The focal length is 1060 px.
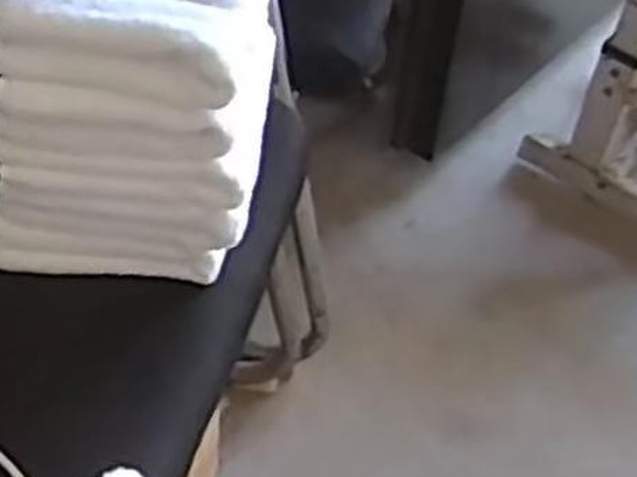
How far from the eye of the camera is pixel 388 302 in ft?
4.557

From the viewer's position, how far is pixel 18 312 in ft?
3.962

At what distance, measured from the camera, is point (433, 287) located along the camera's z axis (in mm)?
1397

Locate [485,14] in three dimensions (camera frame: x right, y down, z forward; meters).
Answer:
(0.213, -0.287, 1.352)

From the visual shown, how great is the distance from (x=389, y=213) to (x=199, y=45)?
0.845m

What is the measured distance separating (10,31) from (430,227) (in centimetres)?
88.1

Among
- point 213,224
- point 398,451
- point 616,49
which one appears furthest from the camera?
point 616,49

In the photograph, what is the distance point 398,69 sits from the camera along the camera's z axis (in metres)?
1.424

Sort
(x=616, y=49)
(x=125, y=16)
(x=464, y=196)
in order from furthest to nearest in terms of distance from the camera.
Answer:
(x=464, y=196)
(x=616, y=49)
(x=125, y=16)

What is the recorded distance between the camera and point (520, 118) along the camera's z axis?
1.507 m

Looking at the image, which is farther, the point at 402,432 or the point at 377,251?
the point at 377,251

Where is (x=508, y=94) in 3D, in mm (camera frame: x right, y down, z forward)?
(266, -202, 1483)

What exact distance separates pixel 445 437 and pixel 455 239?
1.092 feet

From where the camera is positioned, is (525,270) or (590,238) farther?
(590,238)

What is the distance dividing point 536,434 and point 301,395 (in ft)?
0.985

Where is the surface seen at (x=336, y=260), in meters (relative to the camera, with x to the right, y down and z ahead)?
(0.024, 0.030, 1.430)

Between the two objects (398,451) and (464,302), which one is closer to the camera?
(398,451)

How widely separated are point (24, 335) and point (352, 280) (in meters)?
0.434

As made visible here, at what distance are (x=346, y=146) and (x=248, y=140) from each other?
653 mm

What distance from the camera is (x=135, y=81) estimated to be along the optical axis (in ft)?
2.112

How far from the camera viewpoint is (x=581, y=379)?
1.328 m

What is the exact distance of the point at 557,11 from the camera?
143.4 cm

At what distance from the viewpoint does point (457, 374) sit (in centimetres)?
134.0
